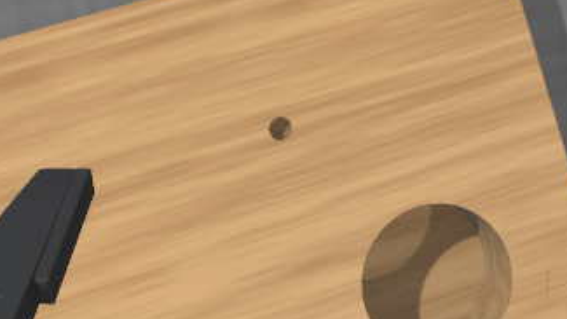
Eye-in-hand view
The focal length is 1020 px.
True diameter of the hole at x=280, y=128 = 0.2 inches
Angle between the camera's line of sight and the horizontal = 83°
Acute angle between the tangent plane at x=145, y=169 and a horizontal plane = 0°
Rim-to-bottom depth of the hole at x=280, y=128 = 0.2 inches
